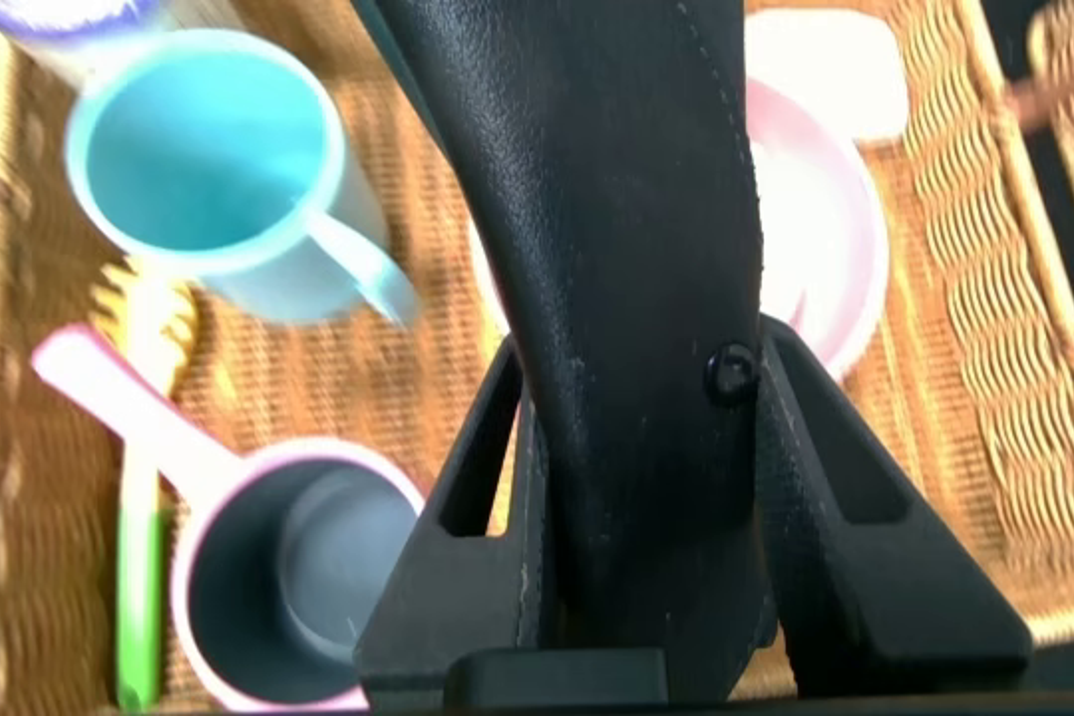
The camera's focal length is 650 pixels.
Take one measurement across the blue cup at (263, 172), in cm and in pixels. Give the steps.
Real span ≈ 7.7 cm
Endpoints: (207, 285), (313, 73)
Span in the image = √((313 - 207)² + (285 - 73)²) = 237 px
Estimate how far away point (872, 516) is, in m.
0.081
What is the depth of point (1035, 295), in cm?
26.3
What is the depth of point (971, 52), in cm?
28.1
